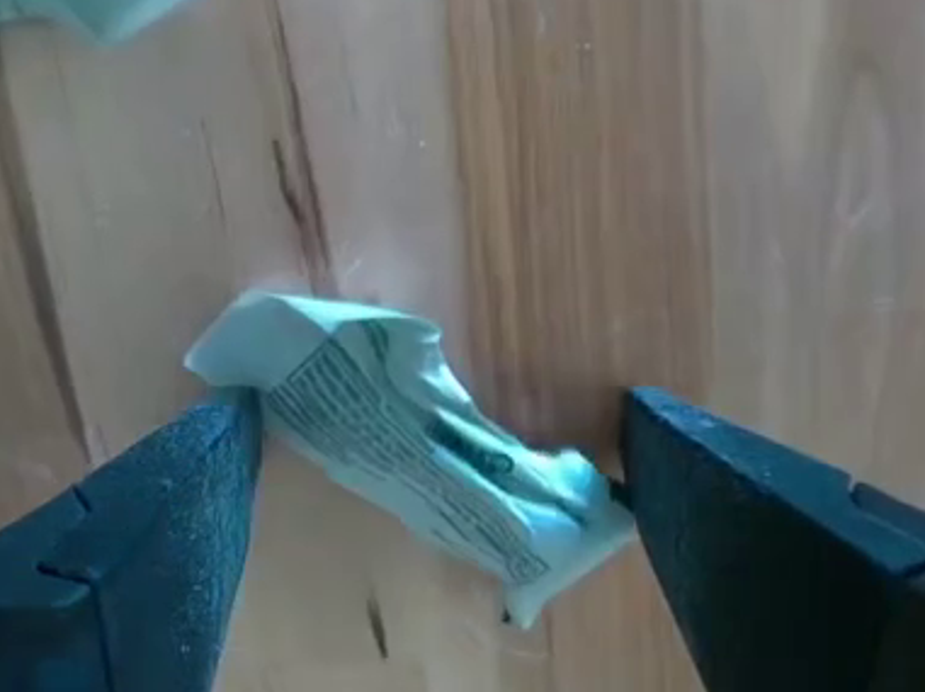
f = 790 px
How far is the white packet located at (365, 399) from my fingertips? About 1.4 centimetres
